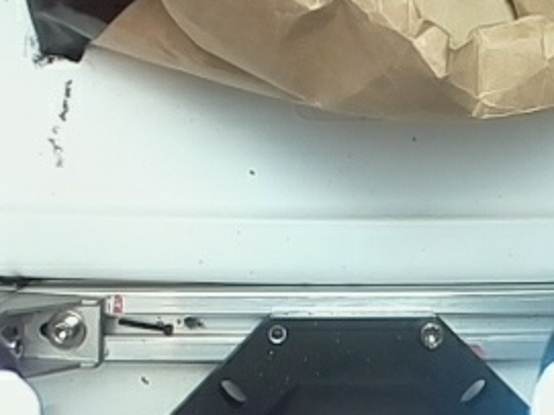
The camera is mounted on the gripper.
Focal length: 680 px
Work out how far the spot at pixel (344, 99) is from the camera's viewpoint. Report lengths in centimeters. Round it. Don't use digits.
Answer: Nineteen centimetres.
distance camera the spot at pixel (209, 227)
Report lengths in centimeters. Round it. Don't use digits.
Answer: Twenty-eight centimetres.
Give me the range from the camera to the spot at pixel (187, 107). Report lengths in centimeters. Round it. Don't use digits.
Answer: Twenty-eight centimetres.
